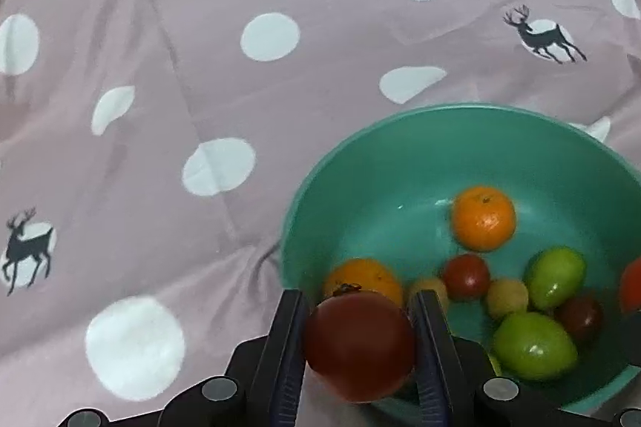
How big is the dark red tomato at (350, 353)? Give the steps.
Physical size ~ 2.6 cm
Opposite edges: (323, 379), (400, 308)
Apparent size = sqrt((400 - 323)**2 + (379 - 308)**2) = 105 px
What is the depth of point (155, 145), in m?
0.407
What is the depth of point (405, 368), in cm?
10.4
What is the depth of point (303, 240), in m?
0.244
